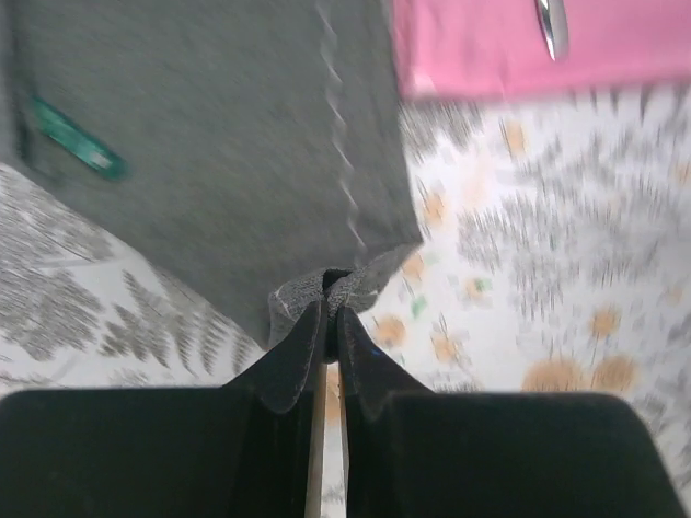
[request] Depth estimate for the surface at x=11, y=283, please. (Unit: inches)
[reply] 9.4
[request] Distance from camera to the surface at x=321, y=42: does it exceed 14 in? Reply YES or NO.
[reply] NO
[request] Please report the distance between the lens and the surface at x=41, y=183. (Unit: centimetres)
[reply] 23.2
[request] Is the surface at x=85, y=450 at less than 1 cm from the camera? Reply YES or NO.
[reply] NO
